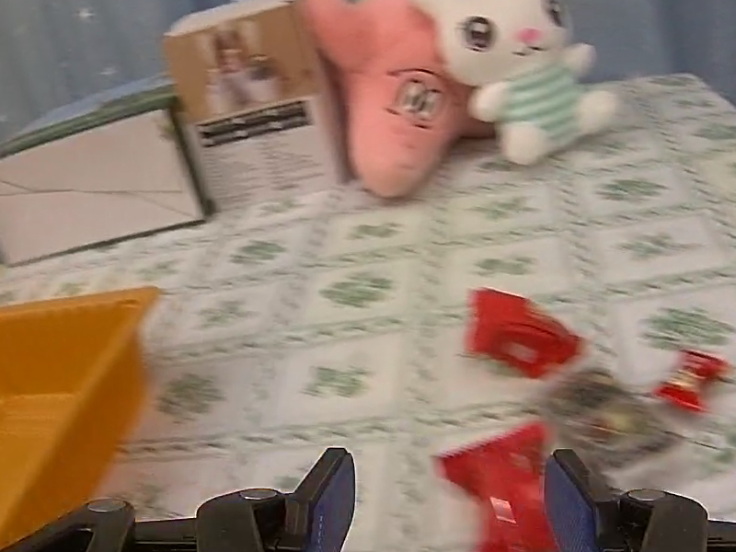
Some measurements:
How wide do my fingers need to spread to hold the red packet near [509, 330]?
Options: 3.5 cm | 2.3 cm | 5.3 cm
3.5 cm
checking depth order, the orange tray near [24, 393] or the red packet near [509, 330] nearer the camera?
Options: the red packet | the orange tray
the red packet
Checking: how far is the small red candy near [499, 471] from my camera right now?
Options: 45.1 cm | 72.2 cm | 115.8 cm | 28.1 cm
28.1 cm
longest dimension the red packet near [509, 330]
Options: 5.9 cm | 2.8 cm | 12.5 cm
5.9 cm
